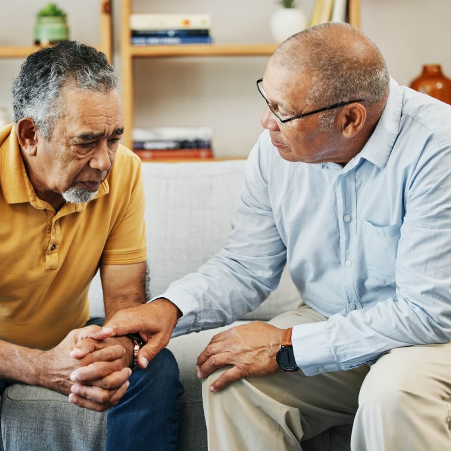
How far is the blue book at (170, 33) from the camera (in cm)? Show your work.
Endpoints: (131, 33), (210, 33)
Actual size: about 31.8 cm
Size in pixels = 210 - 131 = 79 px
Focal length: about 660 px
Depth = focal length * actual size / size in pixels = 660 * 31.8 / 79 = 265.7 cm
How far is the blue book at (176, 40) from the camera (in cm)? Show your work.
Endpoints: (131, 41), (212, 40)
Actual size: about 32.9 cm
Size in pixels = sqrt((212 - 131)^2 + (41 - 40)^2) = 81 px
Depth = focal length * actual size / size in pixels = 660 * 32.9 / 81 = 268.1 cm
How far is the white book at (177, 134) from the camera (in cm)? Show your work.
Endpoints: (132, 134), (213, 132)
Actual size: about 32.9 cm
Size in pixels = sqrt((213 - 132)^2 + (134 - 132)^2) = 81 px
Depth = focal length * actual size / size in pixels = 660 * 32.9 / 81 = 268.1 cm
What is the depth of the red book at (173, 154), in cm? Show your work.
Endpoints: (137, 155), (213, 153)
Actual size: about 31.0 cm
Size in pixels = sqrt((213 - 137)^2 + (155 - 153)^2) = 76 px
Depth = focal length * actual size / size in pixels = 660 * 31.0 / 76 = 269.2 cm
